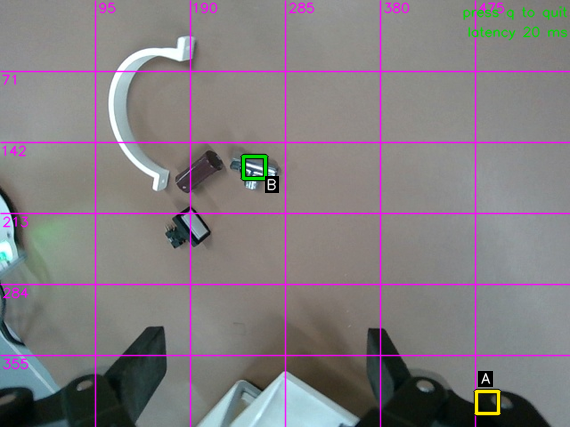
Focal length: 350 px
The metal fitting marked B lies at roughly 42.6 cm from the camera.
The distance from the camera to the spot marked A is 9.6 cm.
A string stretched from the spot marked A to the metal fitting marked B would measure 36.2 cm.
